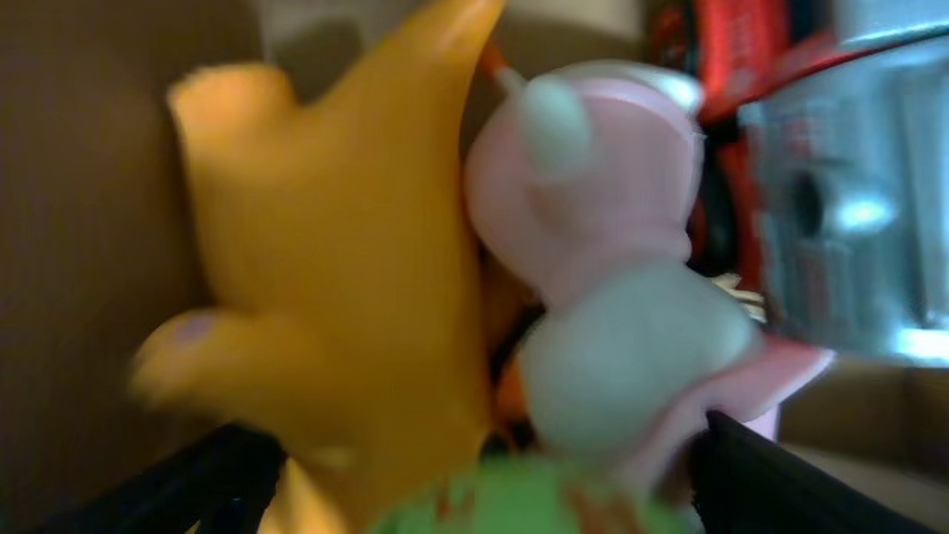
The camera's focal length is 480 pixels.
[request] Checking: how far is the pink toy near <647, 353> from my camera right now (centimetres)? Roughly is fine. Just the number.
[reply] 8
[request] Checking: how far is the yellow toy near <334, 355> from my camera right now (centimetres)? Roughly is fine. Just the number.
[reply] 9
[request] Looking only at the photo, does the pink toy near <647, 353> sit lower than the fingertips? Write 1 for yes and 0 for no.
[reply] 0
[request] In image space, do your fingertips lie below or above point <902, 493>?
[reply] above
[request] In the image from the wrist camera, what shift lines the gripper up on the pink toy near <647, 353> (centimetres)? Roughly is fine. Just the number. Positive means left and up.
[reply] [-3, 2]
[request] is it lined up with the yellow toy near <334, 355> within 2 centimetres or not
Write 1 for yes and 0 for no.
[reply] 0
